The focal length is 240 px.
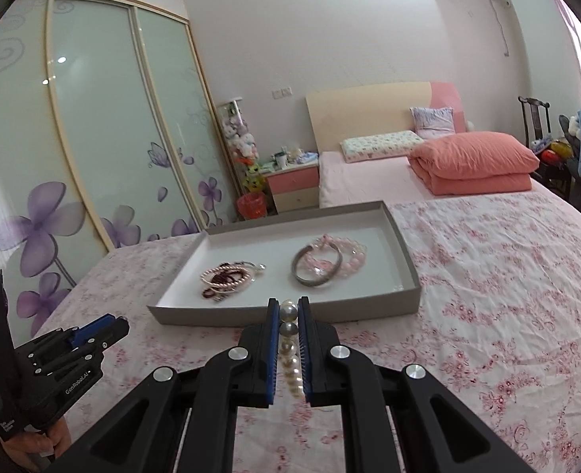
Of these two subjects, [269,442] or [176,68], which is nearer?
[269,442]

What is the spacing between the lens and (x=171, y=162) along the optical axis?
1.51 meters

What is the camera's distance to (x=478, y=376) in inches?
5.17

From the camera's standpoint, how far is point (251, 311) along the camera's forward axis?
236 millimetres

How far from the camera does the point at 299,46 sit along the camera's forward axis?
1731 mm

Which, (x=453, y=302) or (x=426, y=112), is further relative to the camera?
(x=426, y=112)

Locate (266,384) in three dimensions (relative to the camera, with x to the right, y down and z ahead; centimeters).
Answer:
(-0.7, 4.4, 6.3)

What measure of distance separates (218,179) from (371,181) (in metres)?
1.37

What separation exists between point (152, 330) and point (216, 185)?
1941 mm

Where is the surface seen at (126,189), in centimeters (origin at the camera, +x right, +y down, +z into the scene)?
(-89.7, -26.2, 110.4)

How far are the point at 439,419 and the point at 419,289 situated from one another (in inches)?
6.76

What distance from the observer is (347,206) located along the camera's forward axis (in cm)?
38.7

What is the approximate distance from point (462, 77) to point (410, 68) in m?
0.60

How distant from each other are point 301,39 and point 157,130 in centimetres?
149.4

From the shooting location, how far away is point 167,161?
4.817 ft

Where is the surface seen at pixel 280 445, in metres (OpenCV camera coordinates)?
(-0.007, 0.159, 0.136)

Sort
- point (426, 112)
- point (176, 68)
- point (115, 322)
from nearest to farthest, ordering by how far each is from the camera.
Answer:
point (115, 322) < point (176, 68) < point (426, 112)

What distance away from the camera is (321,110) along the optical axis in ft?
6.44

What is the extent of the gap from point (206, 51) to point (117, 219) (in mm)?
1900

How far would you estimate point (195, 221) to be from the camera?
5.666 ft

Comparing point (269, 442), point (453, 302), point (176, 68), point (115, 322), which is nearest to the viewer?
point (269, 442)

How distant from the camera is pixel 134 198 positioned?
116.2 centimetres

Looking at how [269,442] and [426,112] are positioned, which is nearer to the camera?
[269,442]
